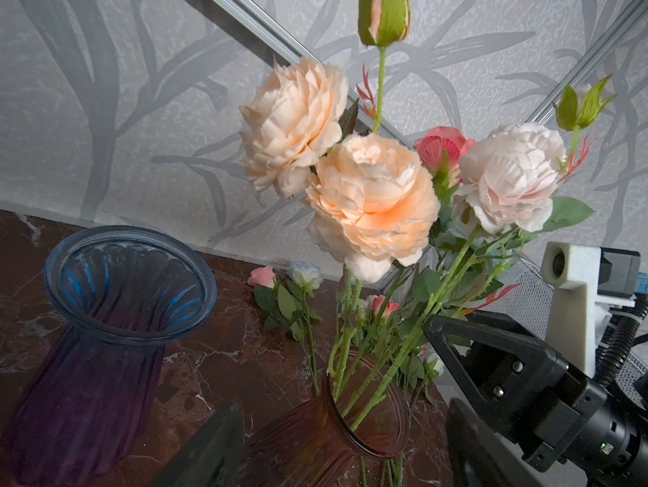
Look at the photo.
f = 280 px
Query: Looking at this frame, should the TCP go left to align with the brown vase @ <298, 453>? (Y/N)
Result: Y
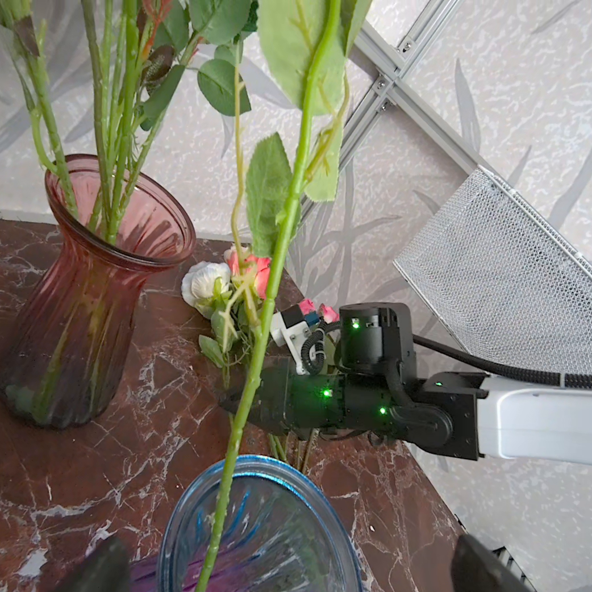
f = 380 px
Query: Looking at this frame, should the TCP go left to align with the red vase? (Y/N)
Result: Y
